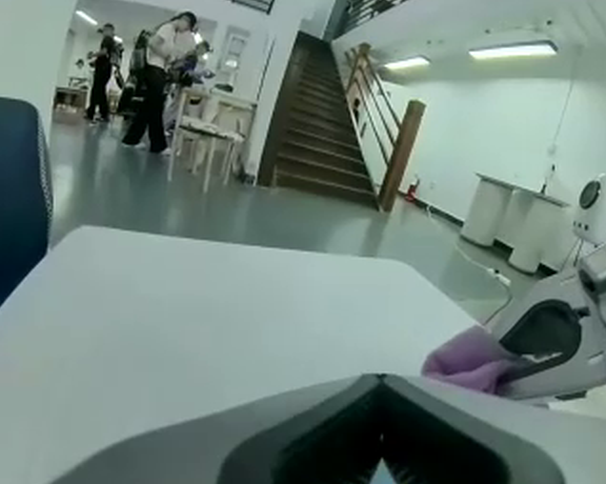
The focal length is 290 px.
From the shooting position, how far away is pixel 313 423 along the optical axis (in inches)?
2.65

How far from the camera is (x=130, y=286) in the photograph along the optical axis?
0.326 m

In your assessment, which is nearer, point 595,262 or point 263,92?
point 595,262

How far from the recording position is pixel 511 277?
1.984 m

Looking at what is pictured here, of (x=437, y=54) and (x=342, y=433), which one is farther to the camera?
(x=437, y=54)

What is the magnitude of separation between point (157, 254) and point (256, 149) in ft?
7.941

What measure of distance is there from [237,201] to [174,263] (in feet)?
6.202

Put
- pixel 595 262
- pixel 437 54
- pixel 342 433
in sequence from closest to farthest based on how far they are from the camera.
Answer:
1. pixel 342 433
2. pixel 595 262
3. pixel 437 54

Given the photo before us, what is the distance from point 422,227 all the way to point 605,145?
6.846 feet

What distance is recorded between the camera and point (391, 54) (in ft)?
13.684

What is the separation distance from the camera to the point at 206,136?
192.4 centimetres

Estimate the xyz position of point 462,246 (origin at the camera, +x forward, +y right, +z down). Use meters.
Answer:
(2.503, 1.533, 0.056)

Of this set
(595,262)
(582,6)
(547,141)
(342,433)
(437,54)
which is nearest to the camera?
(342,433)

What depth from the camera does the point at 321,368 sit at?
0.888 feet

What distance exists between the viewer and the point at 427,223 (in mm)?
3044

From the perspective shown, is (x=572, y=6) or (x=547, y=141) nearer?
(x=572, y=6)

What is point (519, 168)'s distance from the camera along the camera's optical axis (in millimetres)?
2550

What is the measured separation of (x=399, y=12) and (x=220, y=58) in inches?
134.38

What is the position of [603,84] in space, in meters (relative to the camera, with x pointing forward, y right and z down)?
(1.639, 2.900, -1.625)

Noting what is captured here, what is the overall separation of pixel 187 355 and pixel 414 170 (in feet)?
14.296

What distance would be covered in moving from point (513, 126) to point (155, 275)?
371.0 cm

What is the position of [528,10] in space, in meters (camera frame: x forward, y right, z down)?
(1.788, 2.109, -2.379)

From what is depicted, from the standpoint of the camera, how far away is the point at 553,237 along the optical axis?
2155mm
